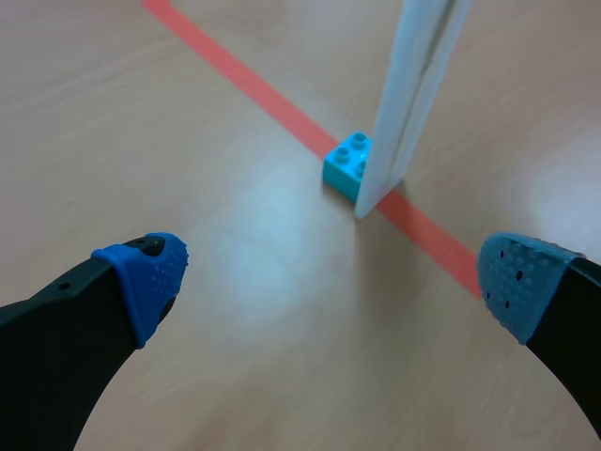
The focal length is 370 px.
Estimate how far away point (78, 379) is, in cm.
7.4
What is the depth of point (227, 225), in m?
0.205
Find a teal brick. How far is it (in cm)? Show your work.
Pixel: (349, 163)
Opposite edges: (337, 191), (352, 134)
Apparent size = sqrt((352 - 337)**2 + (191 - 134)**2) = 59 px
True size ~ 3.3 cm
Depth = focal length * true size / apparent size = 370 * 3.3 / 59 = 20.7 cm
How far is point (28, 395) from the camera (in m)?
0.062
